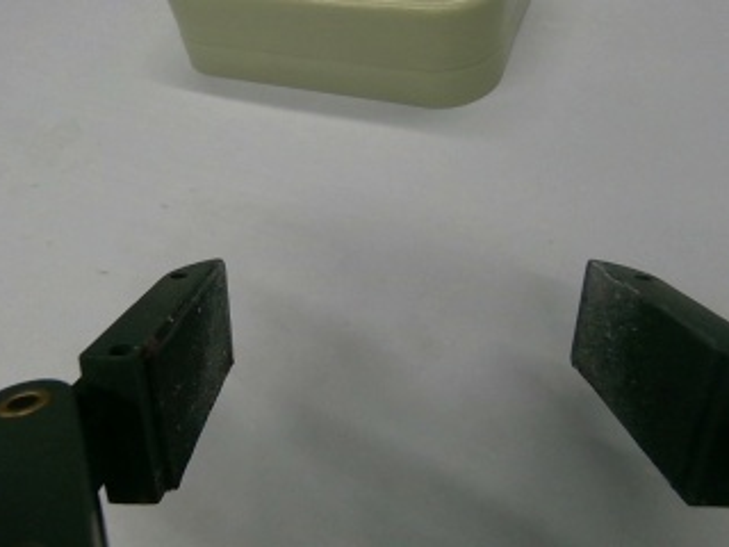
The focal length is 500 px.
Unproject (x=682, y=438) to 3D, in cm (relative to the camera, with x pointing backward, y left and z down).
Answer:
(-7.0, -4.5, 2.3)

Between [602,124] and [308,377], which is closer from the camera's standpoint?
[308,377]

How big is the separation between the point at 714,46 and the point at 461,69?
0.086 m

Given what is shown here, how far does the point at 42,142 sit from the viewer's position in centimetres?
18.1

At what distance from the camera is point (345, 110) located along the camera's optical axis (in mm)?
168

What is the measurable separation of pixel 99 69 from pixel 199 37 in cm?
5.7

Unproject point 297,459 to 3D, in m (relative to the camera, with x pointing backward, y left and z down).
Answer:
(-0.110, 0.015, 0.041)

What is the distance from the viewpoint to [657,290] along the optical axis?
0.079 metres

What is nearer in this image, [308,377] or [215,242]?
[308,377]

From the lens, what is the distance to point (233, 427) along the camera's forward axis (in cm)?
11.6

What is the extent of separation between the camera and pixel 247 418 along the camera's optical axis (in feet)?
0.383

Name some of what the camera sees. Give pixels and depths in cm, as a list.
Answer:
- tray (358,51): 15.5 cm

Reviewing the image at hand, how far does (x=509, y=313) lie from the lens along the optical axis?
12.2cm

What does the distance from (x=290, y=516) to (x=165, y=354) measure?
55 mm

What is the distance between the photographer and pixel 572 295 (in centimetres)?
12.2

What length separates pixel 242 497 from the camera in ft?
0.352

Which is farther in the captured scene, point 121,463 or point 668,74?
point 668,74

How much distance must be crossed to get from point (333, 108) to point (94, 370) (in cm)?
12.9
